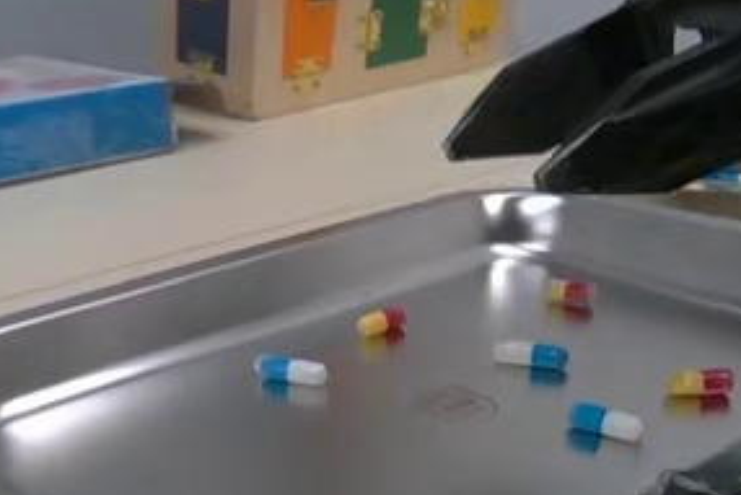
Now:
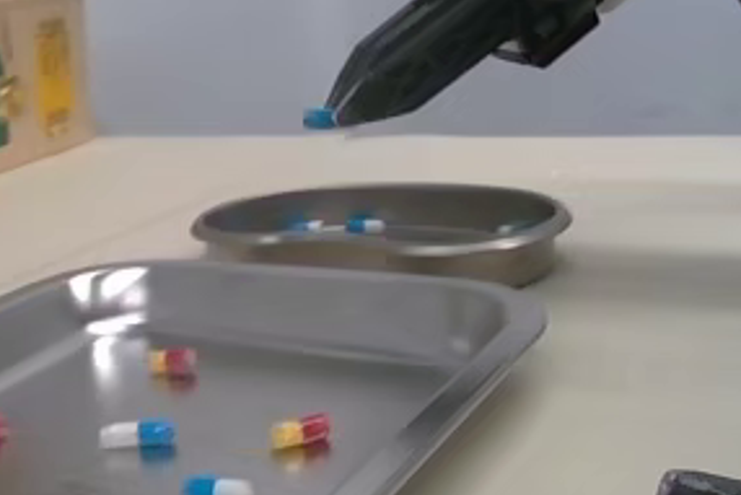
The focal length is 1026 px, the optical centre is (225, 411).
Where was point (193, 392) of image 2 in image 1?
[588, 326]
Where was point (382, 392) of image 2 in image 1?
out of view
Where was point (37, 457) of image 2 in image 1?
[429, 358]
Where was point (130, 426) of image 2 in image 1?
[525, 346]
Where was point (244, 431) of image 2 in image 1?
[640, 371]
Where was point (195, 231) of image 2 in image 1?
hidden
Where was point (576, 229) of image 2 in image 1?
out of view
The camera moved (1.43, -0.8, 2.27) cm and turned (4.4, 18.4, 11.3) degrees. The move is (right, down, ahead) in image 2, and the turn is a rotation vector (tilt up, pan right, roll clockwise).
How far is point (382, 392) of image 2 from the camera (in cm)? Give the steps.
Match in image 1: out of view, so can't triangulate
Depth by eye ≈ 33.4 cm
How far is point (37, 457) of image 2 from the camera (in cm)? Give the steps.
Match in image 1: (429, 358)
Lens distortion: small
Without the rotation = (429, 358) rotated by (-4.4, -18.4, -11.3) degrees = (92, 431)
Shift in x = 92 - 37 = 55 px
Pixels from centre = 92 - 225 = -133 px
Depth = (focal length · move right - pixels from centre · move ahead) / shift = (1026 · 1.43 - (-133) · 2.27) / 55 = (1467.18 - (-301.91)) / 55 = 1769.09 / 55 = 32.2 cm
